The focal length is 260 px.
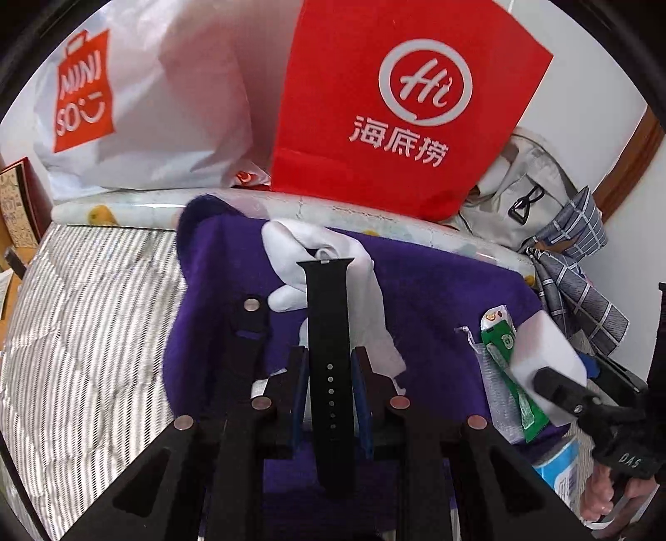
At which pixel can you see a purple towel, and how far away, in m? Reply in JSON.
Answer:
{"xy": [437, 300], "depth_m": 0.224}

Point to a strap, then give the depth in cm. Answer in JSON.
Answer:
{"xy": [331, 333], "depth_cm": 13.0}

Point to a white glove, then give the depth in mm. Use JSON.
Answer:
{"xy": [286, 251], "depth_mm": 151}

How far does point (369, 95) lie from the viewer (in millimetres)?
165

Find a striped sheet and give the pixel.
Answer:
[83,312]

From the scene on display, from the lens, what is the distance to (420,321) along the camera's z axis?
0.210 meters

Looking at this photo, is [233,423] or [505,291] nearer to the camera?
[233,423]

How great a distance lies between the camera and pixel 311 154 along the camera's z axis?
218 mm

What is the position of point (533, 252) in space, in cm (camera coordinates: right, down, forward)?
(28.6, -5.1, 27.1)

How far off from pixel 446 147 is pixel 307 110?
0.136 meters

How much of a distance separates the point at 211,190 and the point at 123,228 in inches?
4.03

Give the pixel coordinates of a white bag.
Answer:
[146,104]

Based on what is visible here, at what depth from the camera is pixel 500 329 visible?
0.221 metres

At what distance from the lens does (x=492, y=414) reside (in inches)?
6.56

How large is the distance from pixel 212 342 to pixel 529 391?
210mm

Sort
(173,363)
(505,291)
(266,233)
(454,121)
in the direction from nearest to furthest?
1. (173,363)
2. (266,233)
3. (454,121)
4. (505,291)

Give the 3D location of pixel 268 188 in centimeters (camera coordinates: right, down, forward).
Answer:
(-6.4, -10.7, 25.3)

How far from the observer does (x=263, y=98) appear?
207 mm

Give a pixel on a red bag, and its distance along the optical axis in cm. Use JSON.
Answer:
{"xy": [400, 104], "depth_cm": 17.0}

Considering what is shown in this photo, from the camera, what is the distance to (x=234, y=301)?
0.169 metres

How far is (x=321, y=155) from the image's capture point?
0.715 ft

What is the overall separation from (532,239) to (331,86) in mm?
329

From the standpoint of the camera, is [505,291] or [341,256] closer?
[341,256]
